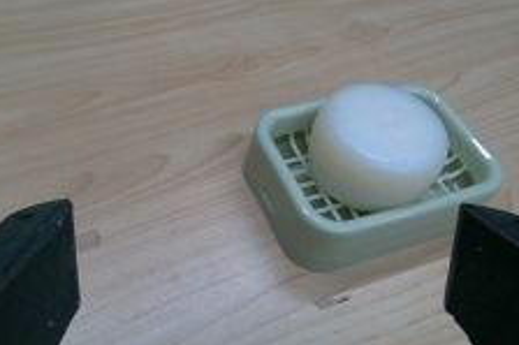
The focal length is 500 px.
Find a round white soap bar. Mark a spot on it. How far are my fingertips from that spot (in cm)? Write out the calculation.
Where the fingertips would meet: at (256, 235), depth: about 11.4 cm
Round white soap bar: at (378, 140), depth: about 23.7 cm
Ahead = object depth - fingertip depth = 23.7 - 11.4 = 12.3 cm
Right of the fingertips: about 6.8 cm
Down from the fingertips: about -3.7 cm
Straight-line distance = sqrt(ahead^2 + right^2 + down^2) = sqrt(12.3^2 + 6.8^2 + (-3.7)^2) = 14.5 cm
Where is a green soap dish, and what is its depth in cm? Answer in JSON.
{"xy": [330, 235], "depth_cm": 22.9}
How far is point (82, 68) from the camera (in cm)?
32.3
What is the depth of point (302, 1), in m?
0.40
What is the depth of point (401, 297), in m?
0.25
